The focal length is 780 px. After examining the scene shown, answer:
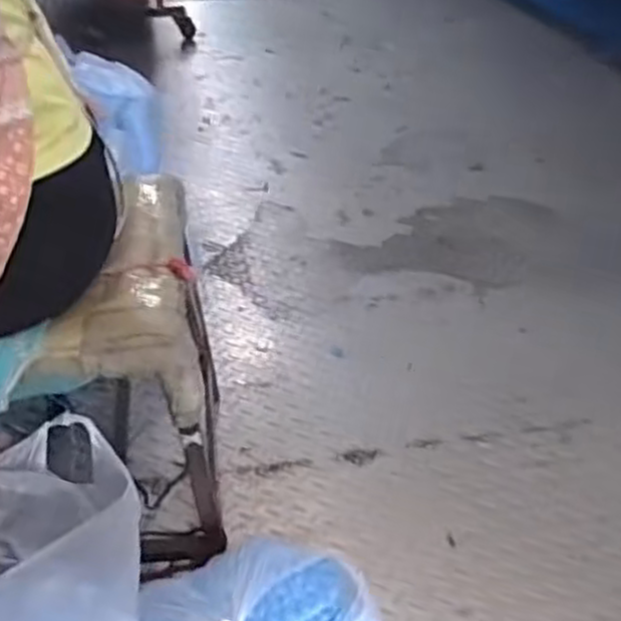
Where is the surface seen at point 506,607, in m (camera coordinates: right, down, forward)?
(0.290, 0.444, 1.176)

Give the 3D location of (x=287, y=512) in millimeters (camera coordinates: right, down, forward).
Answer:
(-40, 339, 1303)

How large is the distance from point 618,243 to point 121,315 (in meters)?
1.502

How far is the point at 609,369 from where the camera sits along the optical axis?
5.309 ft

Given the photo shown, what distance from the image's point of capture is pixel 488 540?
1.271 meters

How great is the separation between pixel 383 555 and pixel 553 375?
1.888 feet

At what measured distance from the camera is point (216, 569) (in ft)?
3.075

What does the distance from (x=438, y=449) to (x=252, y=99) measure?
5.431 feet

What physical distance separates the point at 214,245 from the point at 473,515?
97.0cm

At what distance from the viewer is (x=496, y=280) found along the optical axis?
6.160 ft

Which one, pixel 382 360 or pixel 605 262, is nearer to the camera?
pixel 382 360

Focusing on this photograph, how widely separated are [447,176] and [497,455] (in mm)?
1112

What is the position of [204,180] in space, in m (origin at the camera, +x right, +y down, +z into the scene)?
(-0.310, -0.377, 2.247)

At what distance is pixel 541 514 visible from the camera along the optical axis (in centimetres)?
132.1

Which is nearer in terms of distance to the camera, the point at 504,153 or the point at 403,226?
the point at 403,226

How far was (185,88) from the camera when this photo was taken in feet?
9.077

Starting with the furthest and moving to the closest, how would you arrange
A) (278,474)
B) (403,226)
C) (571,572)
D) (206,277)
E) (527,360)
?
(403,226) → (206,277) → (527,360) → (278,474) → (571,572)

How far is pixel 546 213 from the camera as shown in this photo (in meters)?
2.081

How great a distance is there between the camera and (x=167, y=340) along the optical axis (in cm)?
85.7

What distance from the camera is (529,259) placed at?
6.380 feet

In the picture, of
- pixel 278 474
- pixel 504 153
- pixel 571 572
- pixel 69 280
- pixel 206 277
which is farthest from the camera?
pixel 504 153

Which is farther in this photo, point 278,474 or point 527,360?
point 527,360

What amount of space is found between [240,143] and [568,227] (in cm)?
102.3
